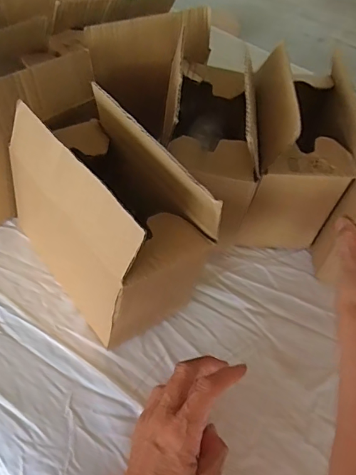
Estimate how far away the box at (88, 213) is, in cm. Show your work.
Edges: (17, 101), (170, 313)
Actual size: about 24.3 cm
Size in pixels = sqrt((170 - 17)^2 + (313 - 101)^2) = 261 px
Focal length: about 430 px
Distance from the camera = focal length * actual size / size in pixels = 430 * 24.3 / 261 = 40.0 cm
